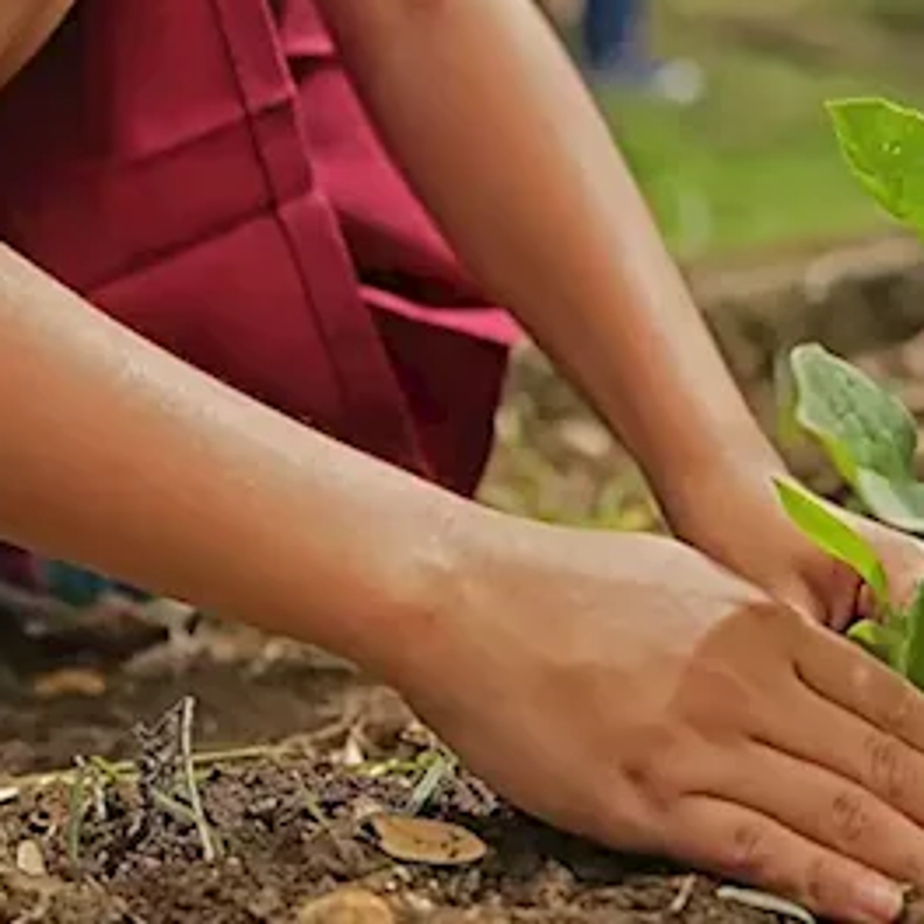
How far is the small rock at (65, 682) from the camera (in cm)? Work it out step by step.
Endpoints: (32, 684), (107, 682)
True size: about 3.6 cm
Apparent size = sqrt((107 - 32)^2 + (684 - 682)^2) = 75 px
Focal length: about 2790 px
Distance = focal length * true size / apparent size = 2790 * 3.6 / 75 = 133.9 cm
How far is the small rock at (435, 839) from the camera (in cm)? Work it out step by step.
Endpoints: (372, 833), (488, 852)
True size: about 3.6 cm
Apparent size = sqrt((488 - 372)^2 + (852 - 833)^2) = 118 px
Distance = focal length * true size / apparent size = 2790 * 3.6 / 118 = 85.1 cm
